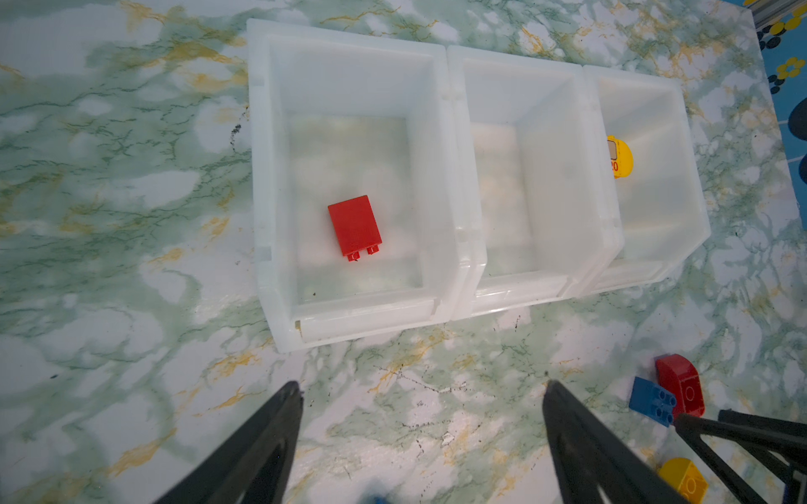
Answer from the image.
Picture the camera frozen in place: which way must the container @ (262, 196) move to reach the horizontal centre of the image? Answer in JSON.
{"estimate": "right"}
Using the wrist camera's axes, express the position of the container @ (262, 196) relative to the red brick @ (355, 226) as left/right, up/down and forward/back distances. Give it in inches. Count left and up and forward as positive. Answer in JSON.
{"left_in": 1, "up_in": 1, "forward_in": -3}
